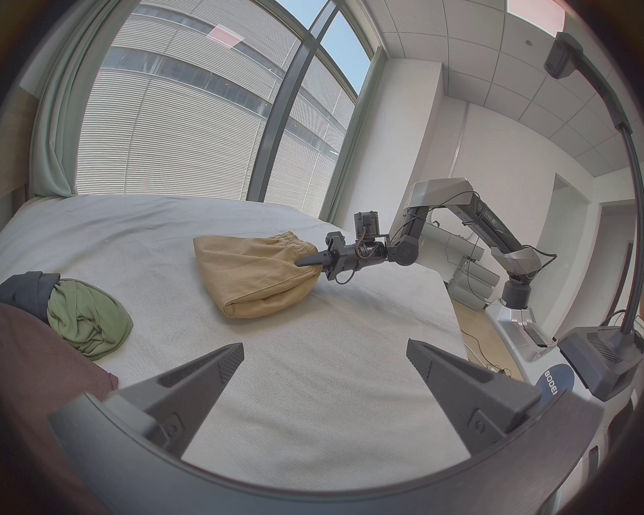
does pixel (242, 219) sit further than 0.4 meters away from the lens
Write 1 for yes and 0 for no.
1

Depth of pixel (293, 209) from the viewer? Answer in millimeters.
Approx. 1551 millimeters.

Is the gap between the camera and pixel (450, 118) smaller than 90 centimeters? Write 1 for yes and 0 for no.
0

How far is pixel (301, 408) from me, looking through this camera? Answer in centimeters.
Approx. 15.5 centimeters.

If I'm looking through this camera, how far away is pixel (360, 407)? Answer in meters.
Approx. 0.171 meters.

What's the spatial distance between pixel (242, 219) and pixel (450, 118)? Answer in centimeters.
Approx. 325.2 centimeters.

